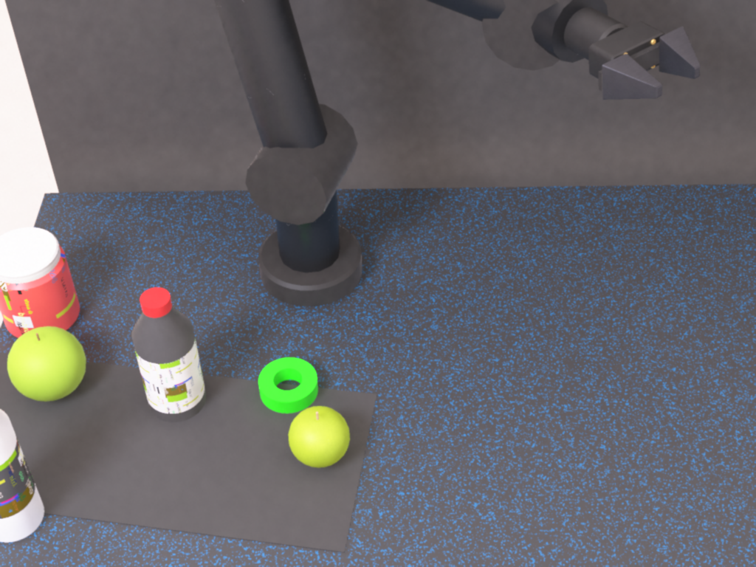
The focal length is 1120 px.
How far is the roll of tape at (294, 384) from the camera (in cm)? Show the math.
True size ≈ 6.3 cm
Edges: (259, 389), (317, 381)
Size in pixels = √((317 - 259)² + (389 - 381)²) = 59 px
Depth = focal length × true size / size in pixels = 1120 × 6.3 / 59 = 119.6 cm
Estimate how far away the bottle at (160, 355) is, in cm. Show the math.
True size ≈ 6.1 cm
Edges: (138, 361), (196, 347)
Size in pixels = √((196 - 138)² + (361 - 347)²) = 60 px
Depth = focal length × true size / size in pixels = 1120 × 6.1 / 60 = 113.9 cm
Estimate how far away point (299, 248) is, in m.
1.300
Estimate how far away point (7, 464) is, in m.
1.039
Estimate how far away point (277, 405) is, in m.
1.210
